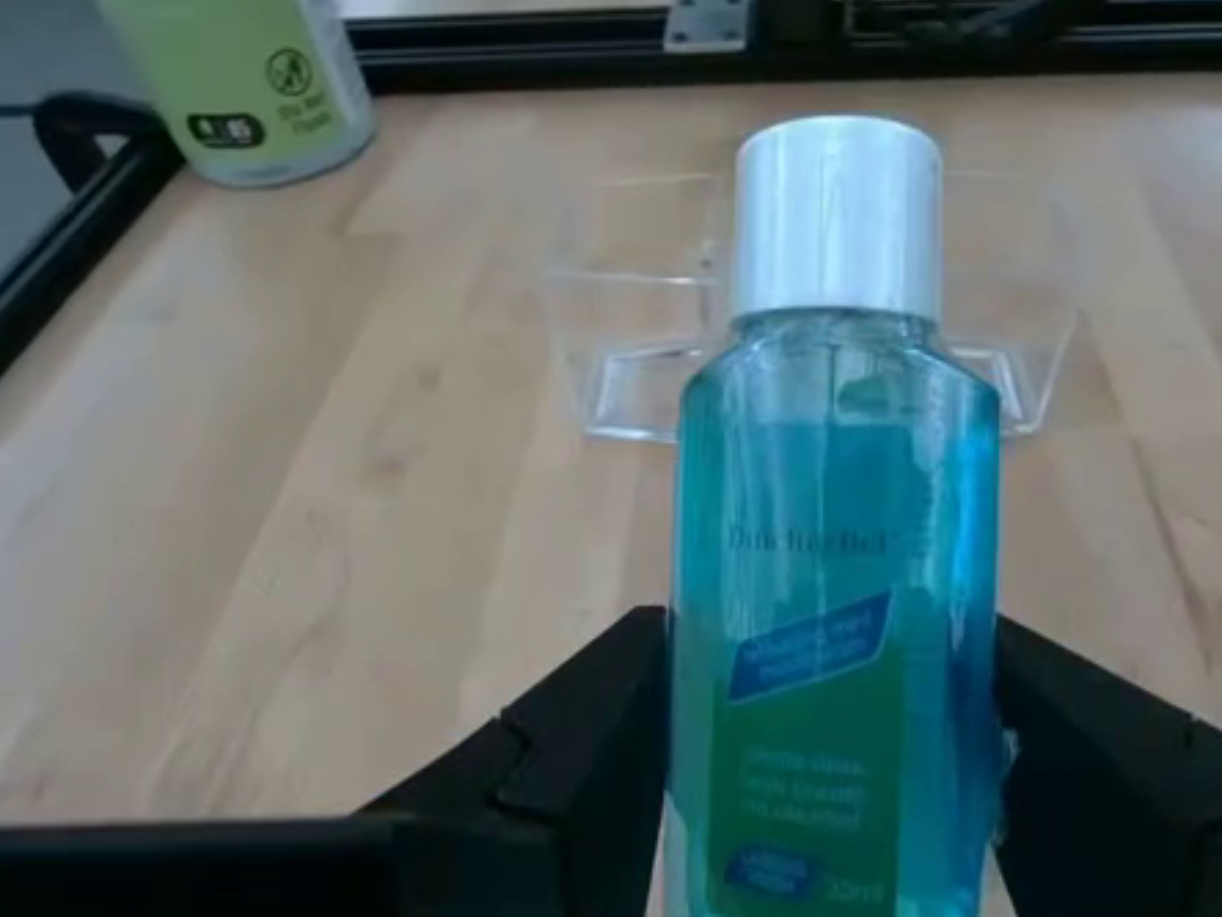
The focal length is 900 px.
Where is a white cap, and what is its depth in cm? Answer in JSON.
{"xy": [838, 172], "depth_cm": 8.7}
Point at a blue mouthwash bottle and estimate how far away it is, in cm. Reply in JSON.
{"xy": [838, 753], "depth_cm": 8.0}
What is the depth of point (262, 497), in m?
0.34
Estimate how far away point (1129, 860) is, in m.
0.07
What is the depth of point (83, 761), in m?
0.27
